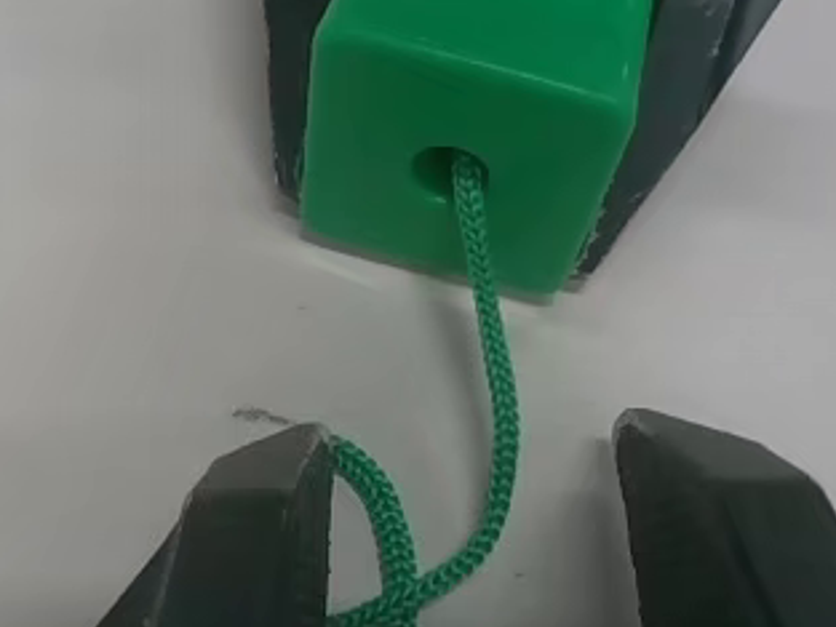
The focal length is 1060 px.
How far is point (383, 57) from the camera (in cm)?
9.4
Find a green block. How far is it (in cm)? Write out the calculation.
Position in the image: (484, 25)
Opposite edges: (316, 36), (635, 116)
Apparent size = sqrt((635 - 316)^2 + (116 - 36)^2) = 329 px
True size ≈ 2.9 cm
Depth = focal length * true size / apparent size = 1060 * 2.9 / 329 = 9.3 cm
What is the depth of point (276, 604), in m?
0.07
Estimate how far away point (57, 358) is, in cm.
11.2
